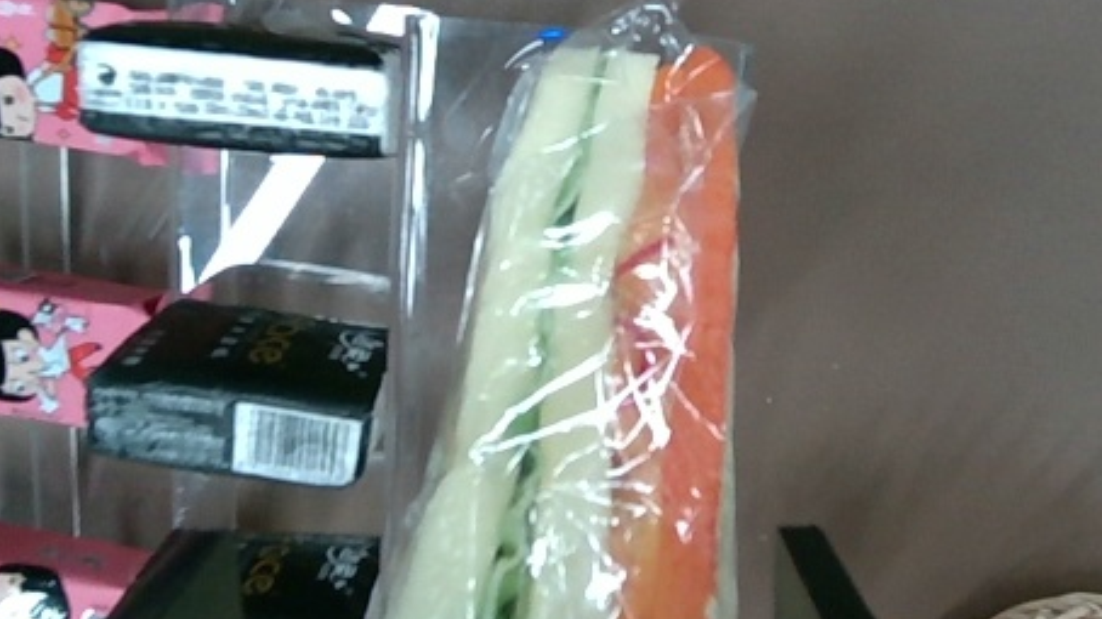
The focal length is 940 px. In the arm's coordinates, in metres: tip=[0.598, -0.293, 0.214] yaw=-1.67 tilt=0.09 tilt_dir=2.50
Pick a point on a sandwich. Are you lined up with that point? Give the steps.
Sandwich: pixel (578, 460)
Going straight down, the gripper lands at: (515, 538)
Error right in the image ≈ 0.011 m
Error up in the image ≈ 0.013 m
Image right, in the arm's axes = (cos(yaw), sin(yaw)) = (cos(-1.67), sin(-1.67)) = (-0.099, -0.995)
Image up, in the arm's axes = (-sin(yaw), cos(yaw)) = (0.995, -0.099)
Move = error right * image right + error up * image up = 0.011 * (-0.099, -0.995) + 0.013 * (0.995, -0.099) = (0.012, -0.012) m
New position = tip + move = (0.598, -0.293) + (0.012, -0.012) = (0.610, -0.305) m
Length of the move = sqrt(0.012^2 + (-0.012)^2) = 0.017 m
Lined up (within 0.02 m)? 0.017 < 0.02, so yes
